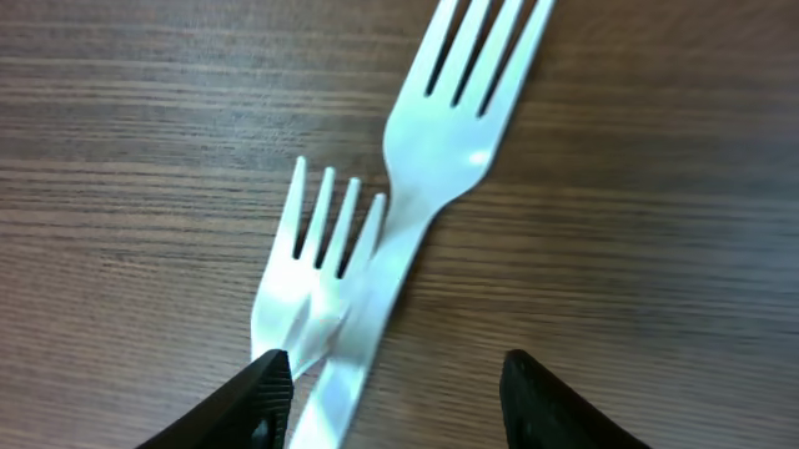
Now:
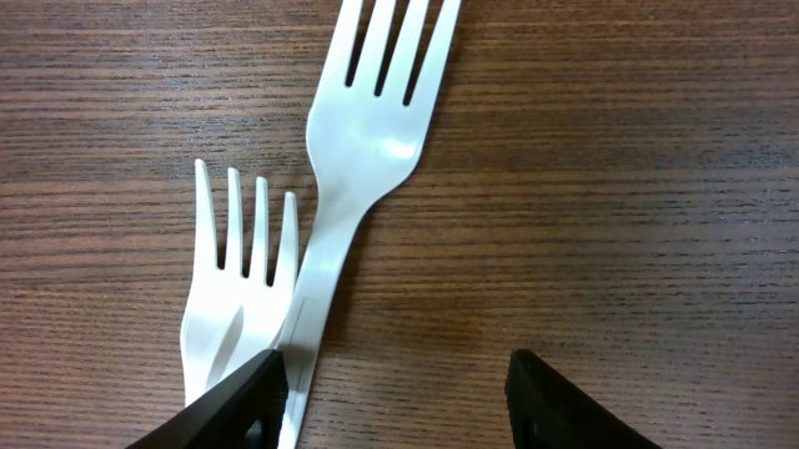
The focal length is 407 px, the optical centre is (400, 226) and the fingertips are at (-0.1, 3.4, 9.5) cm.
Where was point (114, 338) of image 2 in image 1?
[185, 311]
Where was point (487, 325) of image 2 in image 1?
[535, 330]
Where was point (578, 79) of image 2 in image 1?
[646, 103]
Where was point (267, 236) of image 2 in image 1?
[347, 232]
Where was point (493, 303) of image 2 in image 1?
[543, 310]
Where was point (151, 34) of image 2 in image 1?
[250, 36]
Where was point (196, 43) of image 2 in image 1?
[290, 47]
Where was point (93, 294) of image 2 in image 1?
[170, 269]
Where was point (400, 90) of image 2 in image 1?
[475, 103]
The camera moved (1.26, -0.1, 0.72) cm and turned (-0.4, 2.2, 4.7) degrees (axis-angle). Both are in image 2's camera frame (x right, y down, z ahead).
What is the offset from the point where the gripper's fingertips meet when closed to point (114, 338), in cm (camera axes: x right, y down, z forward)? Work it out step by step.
In image 1: (185, 311)
Lens distortion: small
Corrected for the turn = (185, 311) rotated by (0.4, -2.2, -4.7) degrees = (173, 328)
Disparity in x = 173 - 114 = 59 px
Pixels from centre = 173 - 400 = -227 px
Depth = (focal length * move right - pixels from centre * move ahead) / disparity = (407 * 1.26 - (-227) * 0.72) / 59 = (512.82 - (-163.44)) / 59 = 676.26 / 59 = 11.5 cm
Right of the camera = (x - centre x) * depth / focal length = (114 - 400) * 11.5 / 407 = -8.1 cm
Down from the camera = (y - centre y) * depth / focal length = (338 - 226) * 11.5 / 407 = 3.2 cm
From the fingertips = (right, down, depth) - fingertips = (-8.1, 3.2, 11.5) - (-0.1, 3.4, 9.5) = (-8.0, -0.2, 2.0) cm
Is that point where the fingertips would close? no
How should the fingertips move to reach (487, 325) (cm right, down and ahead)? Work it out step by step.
In image 1: (535, 330)
Lens distortion: small
Corrected for the turn = (535, 330) rotated by (0.4, -2.2, -4.7) degrees = (525, 315)
Disparity in x = 525 - 487 = 38 px
Pixels from centre = 525 - 400 = 125 px
Depth = (focal length * move right - pixels from centre * move ahead) / disparity = (407 * 1.26 - 125 * 0.72) / 38 = (512.82 - 90) / 38 = 422.82 / 38 = 11.1 cm
Right of the camera = (x - centre x) * depth / focal length = (487 - 400) * 11.1 / 407 = 2.4 cm
Down from the camera = (y - centre y) * depth / focal length = (325 - 226) * 11.1 / 407 = 2.7 cm
From the fingertips = (right, down, depth) - fingertips = (2.4, 2.7, 11.1) - (-0.1, 3.4, 9.5) = (2.5, -0.7, 1.6) cm
Is that point where the fingertips would close? no
